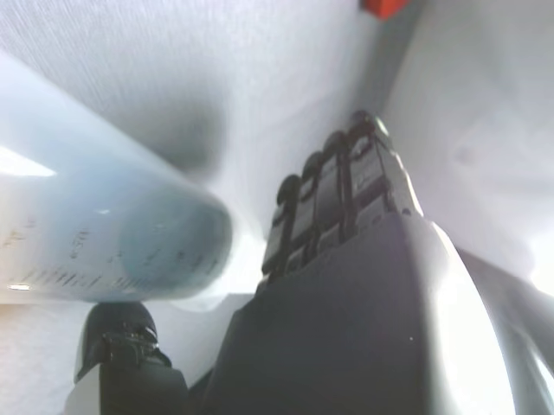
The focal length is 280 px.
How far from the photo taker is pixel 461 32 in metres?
0.236

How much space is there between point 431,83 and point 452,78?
0.063 feet

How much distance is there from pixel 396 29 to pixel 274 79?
0.139m

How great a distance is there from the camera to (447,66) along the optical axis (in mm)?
255

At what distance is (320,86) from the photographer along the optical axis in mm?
208

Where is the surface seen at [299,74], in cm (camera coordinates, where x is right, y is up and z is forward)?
(0.4, 9.2, 18.4)

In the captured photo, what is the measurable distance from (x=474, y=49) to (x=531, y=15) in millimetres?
41

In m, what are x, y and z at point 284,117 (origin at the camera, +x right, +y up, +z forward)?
(-0.006, 0.069, 0.197)

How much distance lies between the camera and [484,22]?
224mm

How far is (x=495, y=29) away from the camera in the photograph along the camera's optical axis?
0.222 metres

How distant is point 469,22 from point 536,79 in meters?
0.071

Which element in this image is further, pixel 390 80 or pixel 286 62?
pixel 390 80

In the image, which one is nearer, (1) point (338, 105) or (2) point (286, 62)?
(2) point (286, 62)

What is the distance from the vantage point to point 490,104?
0.251 m

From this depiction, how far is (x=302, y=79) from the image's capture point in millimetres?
189

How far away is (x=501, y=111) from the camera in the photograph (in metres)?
0.249

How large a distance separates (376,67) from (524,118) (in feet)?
0.447

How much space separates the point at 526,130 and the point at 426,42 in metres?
0.120

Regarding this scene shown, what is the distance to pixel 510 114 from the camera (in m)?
0.246

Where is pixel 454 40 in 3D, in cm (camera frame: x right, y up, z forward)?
(14.1, 15.3, 24.1)
